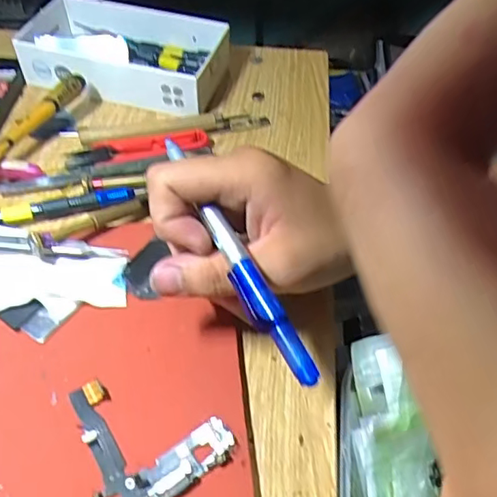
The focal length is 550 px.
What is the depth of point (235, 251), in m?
0.255
